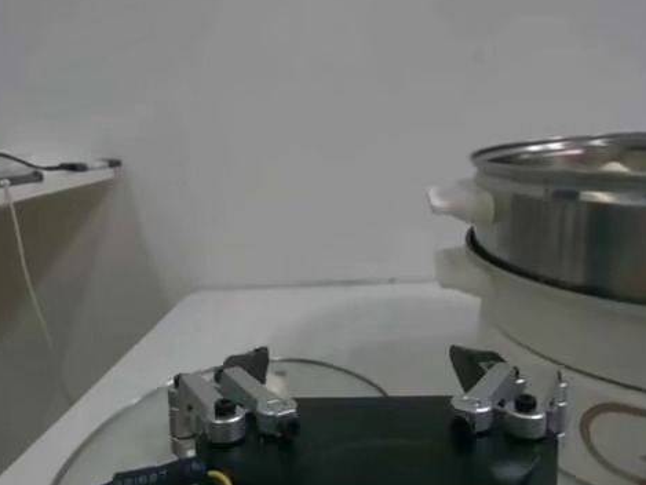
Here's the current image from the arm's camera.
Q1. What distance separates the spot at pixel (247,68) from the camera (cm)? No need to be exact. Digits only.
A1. 67

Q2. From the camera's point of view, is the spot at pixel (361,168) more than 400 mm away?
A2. Yes.

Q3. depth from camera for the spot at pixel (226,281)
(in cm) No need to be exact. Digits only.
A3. 77

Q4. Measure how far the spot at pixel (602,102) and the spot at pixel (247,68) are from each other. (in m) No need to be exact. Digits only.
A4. 0.50

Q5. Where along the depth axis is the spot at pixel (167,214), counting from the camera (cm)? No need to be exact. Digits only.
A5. 75

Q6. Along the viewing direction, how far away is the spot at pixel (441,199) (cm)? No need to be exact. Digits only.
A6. 35

